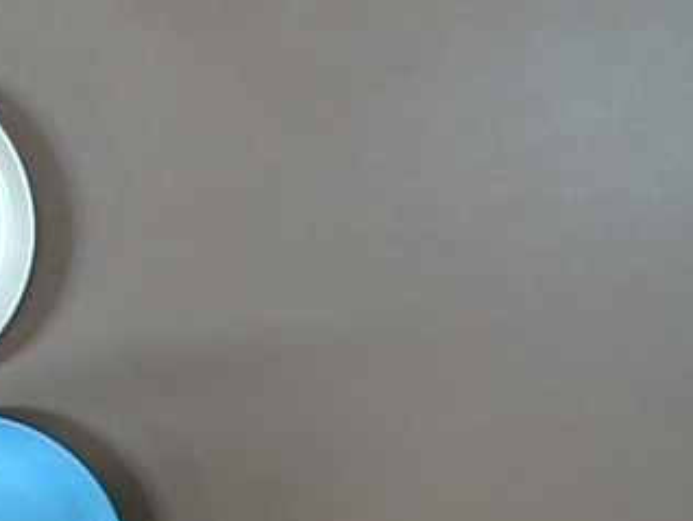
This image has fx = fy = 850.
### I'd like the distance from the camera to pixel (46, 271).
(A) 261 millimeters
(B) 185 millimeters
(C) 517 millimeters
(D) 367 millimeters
C

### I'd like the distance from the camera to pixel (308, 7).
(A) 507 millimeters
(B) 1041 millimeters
A

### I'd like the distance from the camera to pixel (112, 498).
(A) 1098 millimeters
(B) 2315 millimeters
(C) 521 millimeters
C

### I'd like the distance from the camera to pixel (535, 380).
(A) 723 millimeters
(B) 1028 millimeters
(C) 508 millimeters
C

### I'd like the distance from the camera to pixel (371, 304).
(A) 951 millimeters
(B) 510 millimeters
B

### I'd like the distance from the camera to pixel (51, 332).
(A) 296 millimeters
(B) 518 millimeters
B

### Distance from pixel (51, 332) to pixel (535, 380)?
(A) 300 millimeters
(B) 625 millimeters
A

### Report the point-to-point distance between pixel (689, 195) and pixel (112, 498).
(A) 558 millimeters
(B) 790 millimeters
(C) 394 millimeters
C

